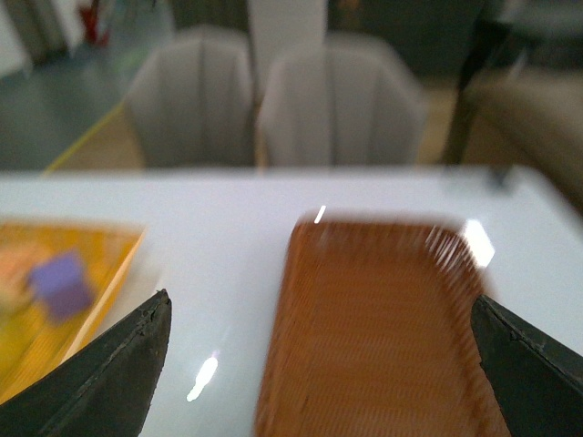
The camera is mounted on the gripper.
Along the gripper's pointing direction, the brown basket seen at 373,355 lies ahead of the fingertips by 19.7 centimeters.
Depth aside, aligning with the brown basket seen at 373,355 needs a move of 8.2 centimeters right and 25.7 centimeters down.
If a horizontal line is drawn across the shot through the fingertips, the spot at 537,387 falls below it.
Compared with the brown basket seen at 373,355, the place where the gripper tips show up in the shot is higher.
